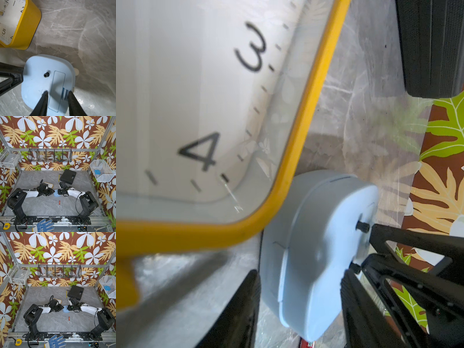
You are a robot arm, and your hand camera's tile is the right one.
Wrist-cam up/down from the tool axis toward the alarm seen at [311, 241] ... up
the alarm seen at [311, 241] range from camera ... 4 inches
